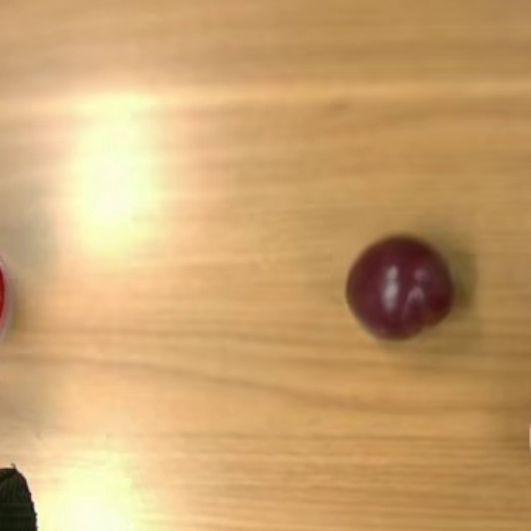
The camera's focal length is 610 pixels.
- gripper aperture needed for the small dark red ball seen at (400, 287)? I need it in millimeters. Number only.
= 50
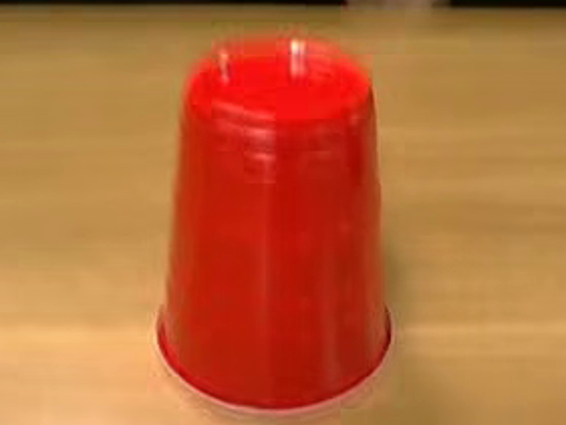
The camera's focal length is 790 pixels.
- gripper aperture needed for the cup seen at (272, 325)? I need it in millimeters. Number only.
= 70
